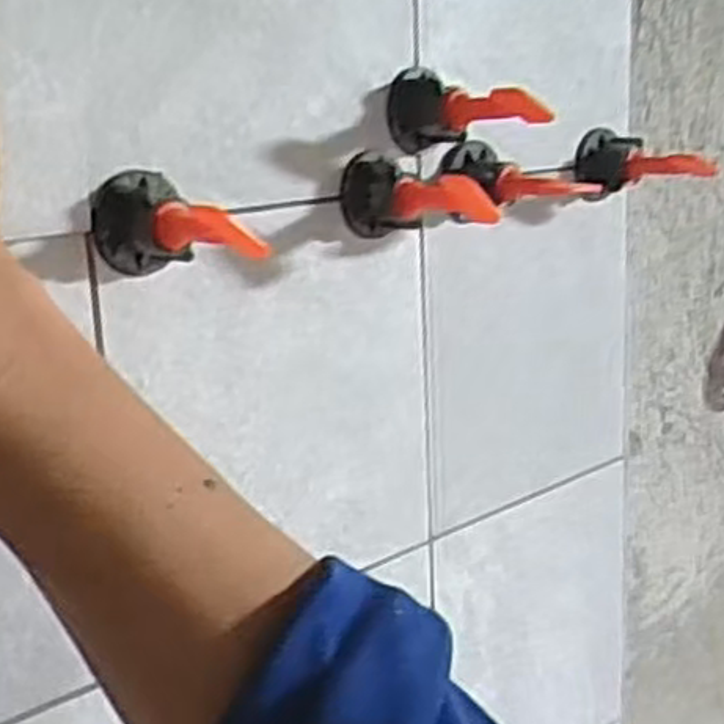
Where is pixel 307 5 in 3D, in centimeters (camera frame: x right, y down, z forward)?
(-1.9, -12.6, 39.4)

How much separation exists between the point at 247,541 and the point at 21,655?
11.1cm

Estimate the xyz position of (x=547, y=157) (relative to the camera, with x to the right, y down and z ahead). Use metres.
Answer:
(0.083, -0.092, 0.505)

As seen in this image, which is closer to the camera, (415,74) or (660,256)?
(415,74)

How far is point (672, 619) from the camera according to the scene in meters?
0.682

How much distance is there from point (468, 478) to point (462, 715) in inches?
8.46

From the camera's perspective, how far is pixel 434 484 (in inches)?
18.84

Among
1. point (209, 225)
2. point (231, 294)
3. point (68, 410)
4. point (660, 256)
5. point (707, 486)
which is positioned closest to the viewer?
point (68, 410)

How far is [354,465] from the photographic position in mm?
443

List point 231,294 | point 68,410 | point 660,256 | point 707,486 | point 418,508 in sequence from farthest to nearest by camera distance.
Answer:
point 707,486 → point 660,256 → point 418,508 → point 231,294 → point 68,410

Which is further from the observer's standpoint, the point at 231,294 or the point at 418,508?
the point at 418,508

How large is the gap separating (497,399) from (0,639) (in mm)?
245

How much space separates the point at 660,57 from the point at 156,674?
1.448 feet

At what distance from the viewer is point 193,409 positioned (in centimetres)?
38.3

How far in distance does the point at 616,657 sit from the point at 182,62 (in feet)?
1.330

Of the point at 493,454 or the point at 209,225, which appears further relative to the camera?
the point at 493,454

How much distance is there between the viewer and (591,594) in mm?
581

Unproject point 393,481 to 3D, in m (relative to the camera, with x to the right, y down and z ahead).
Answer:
(0.013, 0.049, 0.461)

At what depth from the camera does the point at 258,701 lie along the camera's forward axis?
265 millimetres

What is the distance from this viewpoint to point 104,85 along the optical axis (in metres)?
0.340

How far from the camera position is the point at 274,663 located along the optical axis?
26.6 centimetres

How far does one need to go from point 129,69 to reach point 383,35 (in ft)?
0.378

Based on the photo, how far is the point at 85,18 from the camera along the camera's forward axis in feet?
1.093
